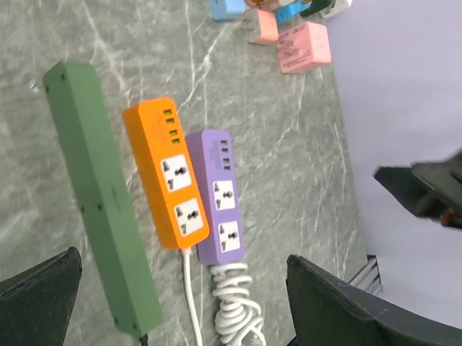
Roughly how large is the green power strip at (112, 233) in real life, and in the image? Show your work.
Actual span ≈ 24.3 cm
Edges: (65, 63), (141, 336)
Span in the image = √((141 - 65)² + (336 - 63)²) = 283 px
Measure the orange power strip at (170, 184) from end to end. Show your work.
Actual span ≈ 15.7 cm
Edges: (145, 100), (189, 246)
Span in the image = √((189 - 145)² + (246 - 100)²) = 152 px
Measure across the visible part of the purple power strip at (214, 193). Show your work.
Actual span ≈ 15.8 cm
Edges: (208, 129), (222, 264)
Span in the image = √((222 - 208)² + (264 - 129)²) = 136 px
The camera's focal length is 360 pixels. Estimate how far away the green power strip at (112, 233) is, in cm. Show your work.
Distance = focal length × actual span / span in the image = 360 × 24.3 / 283 = 30.9 cm
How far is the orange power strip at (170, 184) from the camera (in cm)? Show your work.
Distance = focal length × actual span / span in the image = 360 × 15.7 / 152 = 37.2 cm
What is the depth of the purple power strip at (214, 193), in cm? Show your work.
Distance = focal length × actual span / span in the image = 360 × 15.8 / 136 = 41.8 cm
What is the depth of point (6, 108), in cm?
29.6
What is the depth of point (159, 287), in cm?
39.6
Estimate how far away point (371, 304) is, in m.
0.09
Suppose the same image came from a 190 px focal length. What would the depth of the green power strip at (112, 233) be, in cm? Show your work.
Distance = focal length × actual span / span in the image = 190 × 24.3 / 283 = 16.3 cm
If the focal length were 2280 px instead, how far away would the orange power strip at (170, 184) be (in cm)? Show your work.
Distance = focal length × actual span / span in the image = 2280 × 15.7 / 152 = 235.5 cm
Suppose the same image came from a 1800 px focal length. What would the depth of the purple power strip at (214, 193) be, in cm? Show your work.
Distance = focal length × actual span / span in the image = 1800 × 15.8 / 136 = 209.1 cm
